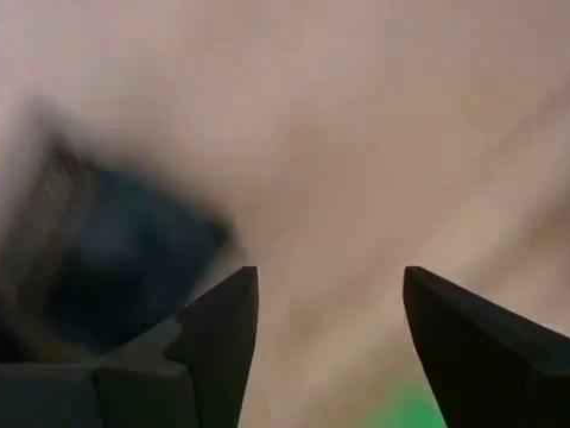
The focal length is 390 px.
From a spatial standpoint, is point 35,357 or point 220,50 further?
point 35,357

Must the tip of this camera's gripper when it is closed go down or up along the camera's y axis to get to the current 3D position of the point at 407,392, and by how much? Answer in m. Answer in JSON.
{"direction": "down", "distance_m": 0.105}

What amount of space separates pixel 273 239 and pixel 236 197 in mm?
35

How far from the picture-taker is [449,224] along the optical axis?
0.796ft

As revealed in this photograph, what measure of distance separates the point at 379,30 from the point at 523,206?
14.2 centimetres

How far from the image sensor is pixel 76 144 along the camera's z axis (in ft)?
0.77

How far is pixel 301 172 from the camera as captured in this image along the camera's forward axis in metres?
0.24

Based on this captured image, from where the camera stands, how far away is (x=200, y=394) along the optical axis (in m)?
0.06

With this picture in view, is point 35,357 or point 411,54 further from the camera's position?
point 35,357

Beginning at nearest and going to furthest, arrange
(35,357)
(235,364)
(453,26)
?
1. (235,364)
2. (453,26)
3. (35,357)

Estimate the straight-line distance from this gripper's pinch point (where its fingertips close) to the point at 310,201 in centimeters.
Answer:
13.4

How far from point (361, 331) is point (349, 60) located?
17.2 cm

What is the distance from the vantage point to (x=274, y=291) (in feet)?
0.82

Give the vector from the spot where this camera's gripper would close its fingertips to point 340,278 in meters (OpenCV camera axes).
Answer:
(0.024, 0.022, 0.140)

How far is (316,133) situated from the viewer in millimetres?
232

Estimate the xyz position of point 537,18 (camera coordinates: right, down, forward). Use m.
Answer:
(0.147, -0.114, 0.220)

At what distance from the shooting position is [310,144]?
234mm

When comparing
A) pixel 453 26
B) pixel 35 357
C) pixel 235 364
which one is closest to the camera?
pixel 235 364

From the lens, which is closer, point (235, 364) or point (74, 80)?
point (235, 364)

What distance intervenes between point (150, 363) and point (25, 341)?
0.850 feet

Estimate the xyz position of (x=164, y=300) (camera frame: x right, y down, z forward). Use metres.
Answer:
(-0.078, 0.056, 0.250)

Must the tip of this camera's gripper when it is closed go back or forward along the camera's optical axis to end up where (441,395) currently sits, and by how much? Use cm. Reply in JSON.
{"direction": "back", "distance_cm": 2.9}

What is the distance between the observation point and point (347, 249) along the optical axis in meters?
0.25

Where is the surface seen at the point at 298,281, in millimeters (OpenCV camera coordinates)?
(9, 44, 249)

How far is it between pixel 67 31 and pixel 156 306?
0.17 metres

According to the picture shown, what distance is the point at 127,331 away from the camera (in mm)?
254

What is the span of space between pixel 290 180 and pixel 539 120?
0.515 ft
